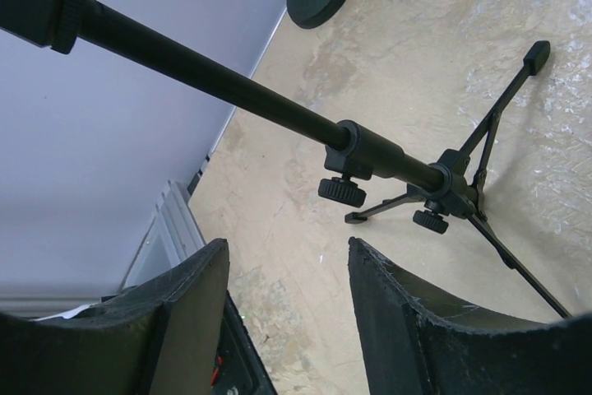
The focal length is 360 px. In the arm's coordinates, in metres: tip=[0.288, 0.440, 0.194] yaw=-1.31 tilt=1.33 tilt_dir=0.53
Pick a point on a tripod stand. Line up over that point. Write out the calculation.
Tripod stand: at (48, 22)
Where the gripper would land: (461, 301)
Error right in the picture ~ 0.027 m, after correcting for the viewing angle (in raw pixels, the point is left of the landing spot)
Error up in the picture ~ 0.037 m
Picture right, in the arm's axes = (cos(yaw), sin(yaw)) = (cos(-1.31), sin(-1.31)) = (0.258, -0.966)
Picture up, in the arm's axes = (-sin(yaw), cos(yaw)) = (0.966, 0.258)
Move = error right * picture right + error up * picture up = 0.027 * (0.258, -0.966) + 0.037 * (0.966, 0.258) = (0.043, -0.017) m
Target = tip + move = (0.288, 0.440) + (0.043, -0.017) = (0.331, 0.423) m
Distance to move = sqrt(0.043**2 + (-0.017)**2) = 0.046 m
Lined up before moving (within 0.02 m)? 0.046 >= 0.02, so no
